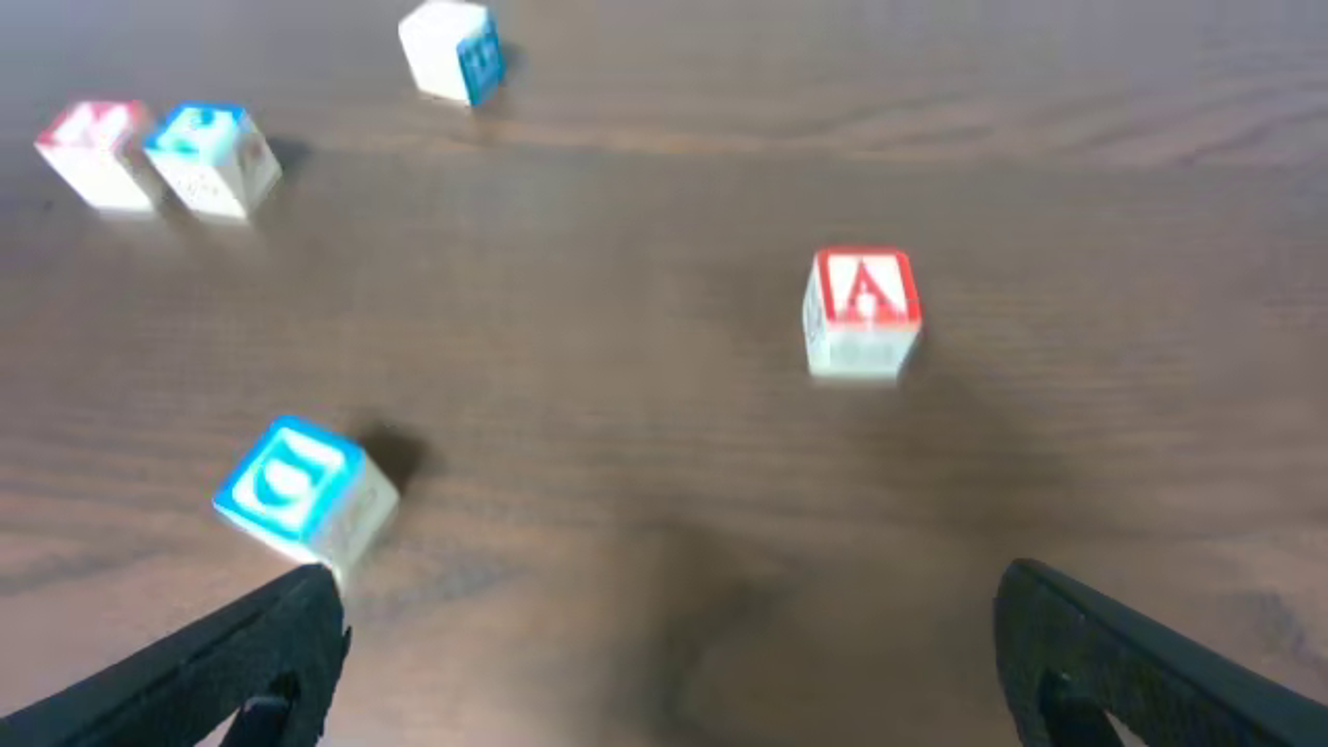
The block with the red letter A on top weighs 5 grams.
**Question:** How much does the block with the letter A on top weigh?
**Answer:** The block with the letter A weighs 5 grams.

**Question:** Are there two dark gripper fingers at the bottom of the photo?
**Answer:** Yes, one on each side.

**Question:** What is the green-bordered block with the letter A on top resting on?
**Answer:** The border is red, not green; it's on a brown wood-look surface.

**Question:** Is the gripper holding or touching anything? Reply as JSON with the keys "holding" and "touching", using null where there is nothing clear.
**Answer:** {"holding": null, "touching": null}

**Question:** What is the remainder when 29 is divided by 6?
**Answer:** Five

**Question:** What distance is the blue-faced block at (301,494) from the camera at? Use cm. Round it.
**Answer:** about 18 cm

